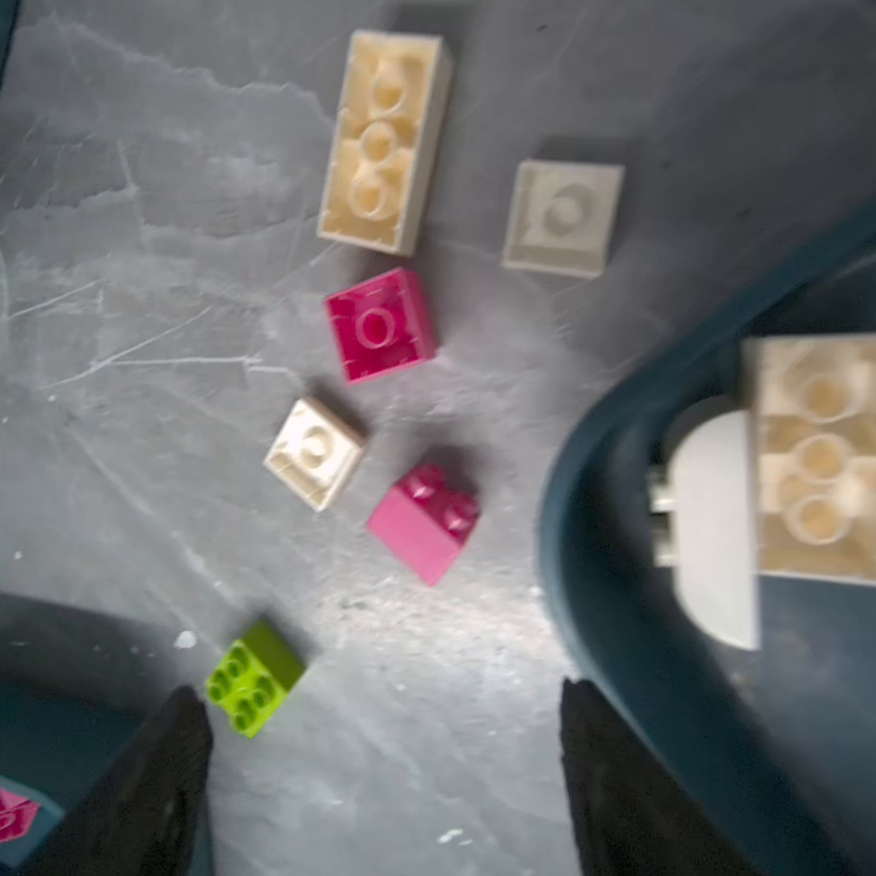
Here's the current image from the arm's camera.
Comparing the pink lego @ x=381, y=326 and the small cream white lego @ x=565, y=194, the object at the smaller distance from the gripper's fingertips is the pink lego.
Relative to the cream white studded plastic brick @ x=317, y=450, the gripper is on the right.
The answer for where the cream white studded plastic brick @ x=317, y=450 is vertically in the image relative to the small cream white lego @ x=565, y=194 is down.
